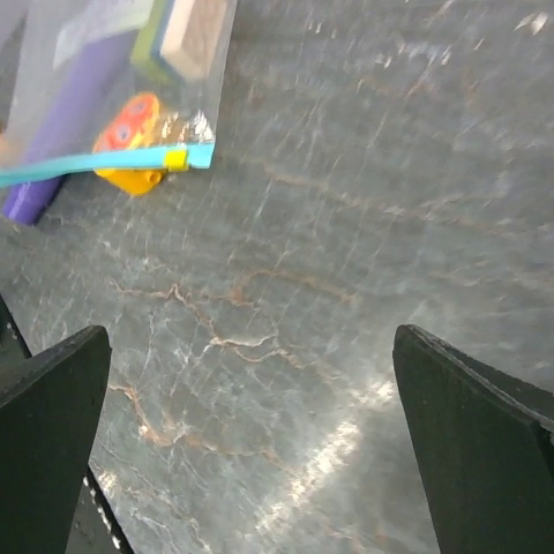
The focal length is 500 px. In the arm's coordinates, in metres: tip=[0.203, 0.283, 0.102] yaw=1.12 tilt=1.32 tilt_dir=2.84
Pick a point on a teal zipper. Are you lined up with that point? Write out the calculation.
Teal zipper: at (144, 158)
Spot straight below the gripper: (358, 385)
Gap right in the picture: about -0.114 m
Gap up in the picture: about 0.143 m
Picture right, in the arm's axes = (cos(yaw), sin(yaw)) = (cos(1.12), sin(1.12)) = (0.436, 0.900)
Picture up, in the arm's axes = (-sin(yaw), cos(yaw)) = (-0.900, 0.436)
Move = gap right * picture right + gap up * picture up = -0.114 * (0.436, 0.900) + 0.143 * (-0.900, 0.436) = (-0.178, -0.040) m
Goal = tip + move = (0.203, 0.283) + (-0.178, -0.040) = (0.025, 0.243) m
Length of the move = sqrt((-0.178)^2 + (-0.040)^2) = 0.182 m
Lined up (within 0.02 m)? 0.182 >= 0.02, so no
